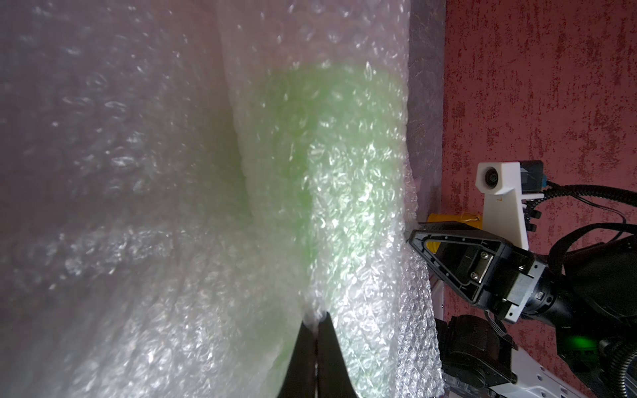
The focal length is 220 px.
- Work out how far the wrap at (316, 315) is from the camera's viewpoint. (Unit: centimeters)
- ~8.4 cm
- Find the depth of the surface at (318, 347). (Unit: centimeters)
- ~7.3 cm
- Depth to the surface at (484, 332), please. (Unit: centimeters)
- ~34.7 cm
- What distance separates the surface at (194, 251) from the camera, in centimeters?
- ~12.3 cm
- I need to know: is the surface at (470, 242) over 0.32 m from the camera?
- no
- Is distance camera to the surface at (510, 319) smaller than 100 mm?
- no
